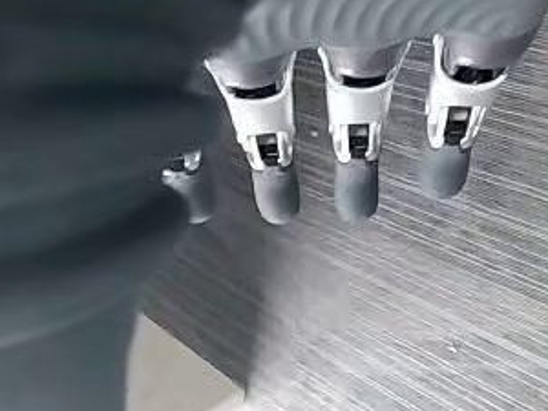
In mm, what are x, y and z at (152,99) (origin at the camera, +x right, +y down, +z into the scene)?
(-13, -11, 64)

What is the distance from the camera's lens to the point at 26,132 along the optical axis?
0.180 ft

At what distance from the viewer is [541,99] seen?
0.562 metres

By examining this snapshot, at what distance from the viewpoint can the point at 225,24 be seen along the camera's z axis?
0.073 meters

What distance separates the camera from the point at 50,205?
0.190 ft

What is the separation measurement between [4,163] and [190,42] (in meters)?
0.025

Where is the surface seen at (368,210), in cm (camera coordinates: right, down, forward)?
(3.3, 0.2, 19.9)

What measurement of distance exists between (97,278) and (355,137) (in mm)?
123

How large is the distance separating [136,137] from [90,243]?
0.48 inches

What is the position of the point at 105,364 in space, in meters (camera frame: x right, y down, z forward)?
(-0.020, 0.019, 0.068)

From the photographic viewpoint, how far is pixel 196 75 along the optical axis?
0.073m

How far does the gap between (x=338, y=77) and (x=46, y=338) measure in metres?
0.113

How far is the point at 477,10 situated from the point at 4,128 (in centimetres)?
8.1

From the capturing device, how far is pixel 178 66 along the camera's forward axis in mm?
67

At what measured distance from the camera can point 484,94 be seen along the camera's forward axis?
0.519 ft

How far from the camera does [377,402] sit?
0.752 meters

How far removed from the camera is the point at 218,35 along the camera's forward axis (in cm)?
7.3
